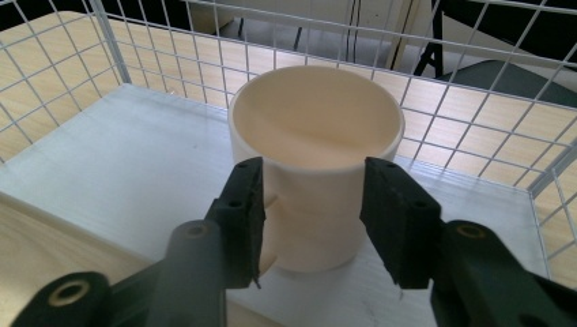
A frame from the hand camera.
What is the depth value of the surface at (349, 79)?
166 mm
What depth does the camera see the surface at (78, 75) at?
356 mm
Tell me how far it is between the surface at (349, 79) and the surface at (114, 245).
182 mm
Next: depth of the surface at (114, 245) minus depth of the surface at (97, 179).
-33 mm
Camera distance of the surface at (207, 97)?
318 mm
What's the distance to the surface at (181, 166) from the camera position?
236 mm
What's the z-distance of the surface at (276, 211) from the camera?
121 mm
